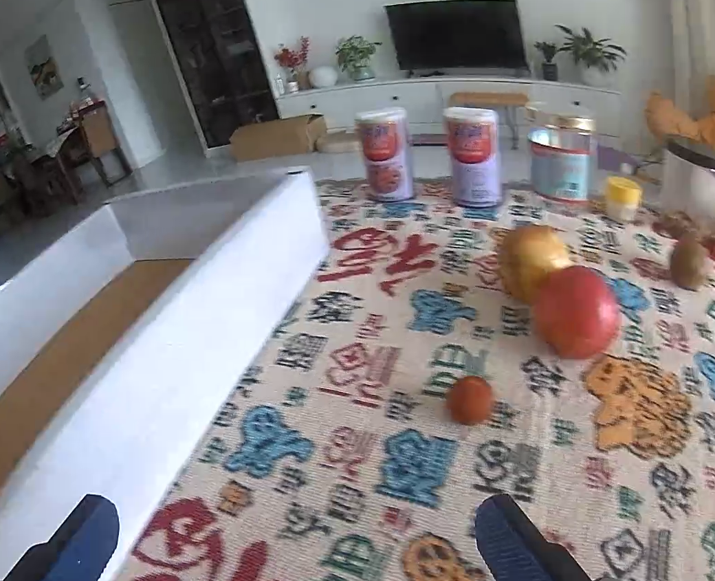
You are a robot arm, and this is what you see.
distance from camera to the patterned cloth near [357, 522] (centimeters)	20.8
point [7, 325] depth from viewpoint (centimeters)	36.1
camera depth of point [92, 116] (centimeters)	333.1
